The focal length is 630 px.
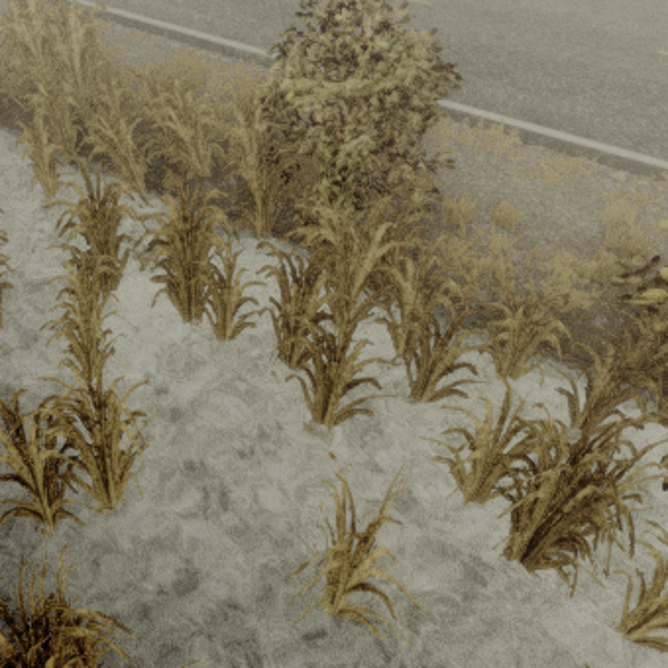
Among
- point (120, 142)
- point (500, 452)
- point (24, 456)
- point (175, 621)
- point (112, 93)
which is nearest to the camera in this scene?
point (24, 456)

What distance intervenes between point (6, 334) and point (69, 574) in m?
2.76

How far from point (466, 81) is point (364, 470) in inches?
279

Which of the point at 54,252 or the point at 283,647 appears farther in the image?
the point at 54,252

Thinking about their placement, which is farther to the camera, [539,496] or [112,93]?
[112,93]

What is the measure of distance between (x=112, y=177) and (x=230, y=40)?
4233 millimetres

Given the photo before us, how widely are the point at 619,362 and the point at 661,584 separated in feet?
5.48

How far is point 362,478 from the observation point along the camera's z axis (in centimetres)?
595

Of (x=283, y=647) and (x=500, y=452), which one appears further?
(x=500, y=452)

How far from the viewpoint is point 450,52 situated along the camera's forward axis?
36.0 feet

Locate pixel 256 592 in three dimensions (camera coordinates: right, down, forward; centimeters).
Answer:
(-64, 196, 511)

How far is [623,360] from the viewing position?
18.7 feet

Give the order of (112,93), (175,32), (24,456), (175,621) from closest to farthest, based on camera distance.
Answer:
(24,456) < (175,621) < (112,93) < (175,32)

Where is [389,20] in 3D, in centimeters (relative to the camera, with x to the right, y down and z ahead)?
(58, -333, 650)

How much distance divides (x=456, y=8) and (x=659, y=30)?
11.8 ft

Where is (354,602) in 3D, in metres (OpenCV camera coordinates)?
(0.10, 2.02, 5.21)

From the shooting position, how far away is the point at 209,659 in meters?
4.73

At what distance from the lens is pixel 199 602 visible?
4967mm

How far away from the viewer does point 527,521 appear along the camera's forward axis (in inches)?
192

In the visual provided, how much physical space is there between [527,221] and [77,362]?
5644 millimetres

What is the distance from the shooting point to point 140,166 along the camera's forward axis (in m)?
7.54

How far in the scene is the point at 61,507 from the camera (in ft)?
16.7

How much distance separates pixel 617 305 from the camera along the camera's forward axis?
6.66 metres
